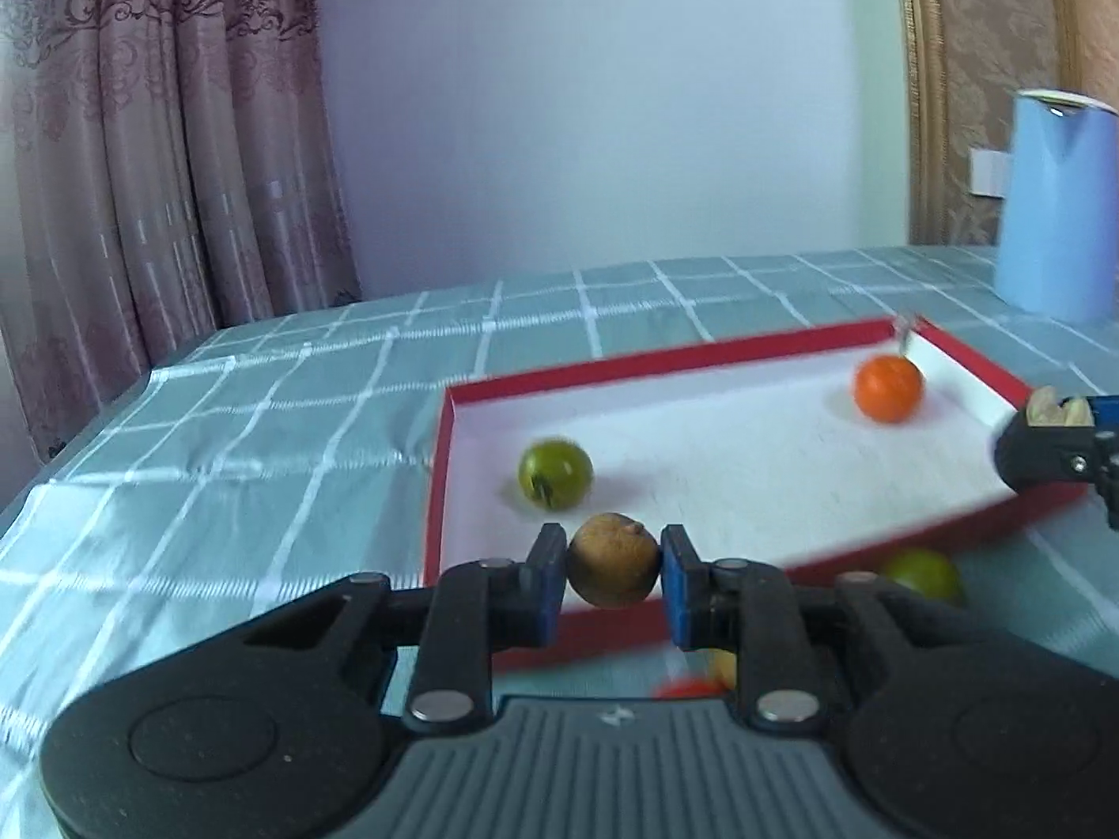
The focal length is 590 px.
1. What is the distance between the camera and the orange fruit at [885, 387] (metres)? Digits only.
0.317
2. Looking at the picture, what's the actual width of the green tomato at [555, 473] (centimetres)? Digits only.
3.5
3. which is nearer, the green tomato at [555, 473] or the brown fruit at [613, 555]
brown fruit
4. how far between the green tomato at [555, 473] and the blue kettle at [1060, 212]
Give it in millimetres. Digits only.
550
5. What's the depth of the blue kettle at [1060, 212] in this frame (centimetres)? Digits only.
44.5
